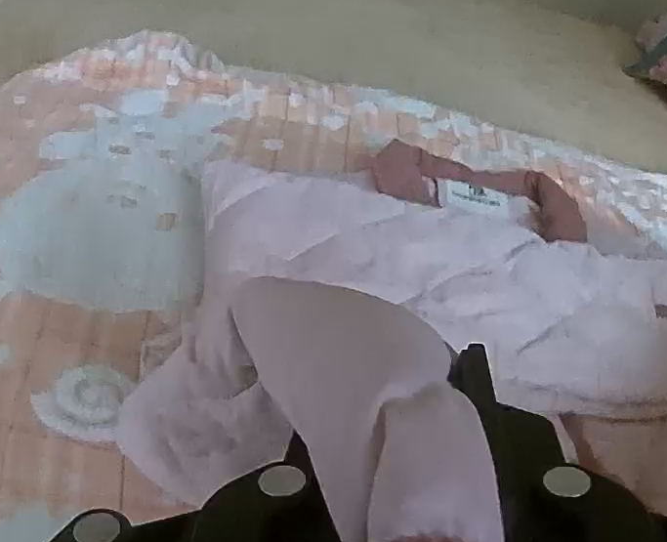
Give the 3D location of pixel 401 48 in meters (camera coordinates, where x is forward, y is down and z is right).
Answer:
(1.004, -0.391, 0.114)

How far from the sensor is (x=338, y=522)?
0.228 feet

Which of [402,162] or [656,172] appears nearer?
[402,162]

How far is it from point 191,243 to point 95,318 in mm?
119

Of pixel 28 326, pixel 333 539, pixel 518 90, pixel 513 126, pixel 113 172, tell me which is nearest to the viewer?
pixel 333 539

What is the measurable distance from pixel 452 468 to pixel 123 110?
2.113ft

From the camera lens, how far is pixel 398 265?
1.403ft

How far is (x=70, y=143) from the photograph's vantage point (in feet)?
1.84

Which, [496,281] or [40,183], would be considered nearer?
[496,281]

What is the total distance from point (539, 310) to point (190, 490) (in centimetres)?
27.2

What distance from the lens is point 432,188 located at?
1.968ft

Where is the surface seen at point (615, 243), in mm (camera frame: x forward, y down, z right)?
(619, -28, 313)

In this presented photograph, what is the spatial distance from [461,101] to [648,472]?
0.65 metres

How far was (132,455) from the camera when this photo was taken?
1.040 ft

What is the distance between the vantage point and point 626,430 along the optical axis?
408 mm

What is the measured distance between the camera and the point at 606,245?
0.61 meters

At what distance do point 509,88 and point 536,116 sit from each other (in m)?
0.11

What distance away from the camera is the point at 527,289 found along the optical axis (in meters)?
0.43

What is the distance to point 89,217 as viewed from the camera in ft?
1.62

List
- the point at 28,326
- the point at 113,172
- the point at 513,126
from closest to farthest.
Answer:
the point at 28,326 → the point at 113,172 → the point at 513,126

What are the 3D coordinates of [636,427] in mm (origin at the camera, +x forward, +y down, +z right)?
(411, 125, 228)

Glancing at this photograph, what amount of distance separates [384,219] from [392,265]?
0.05 metres

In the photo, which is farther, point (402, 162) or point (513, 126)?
point (513, 126)
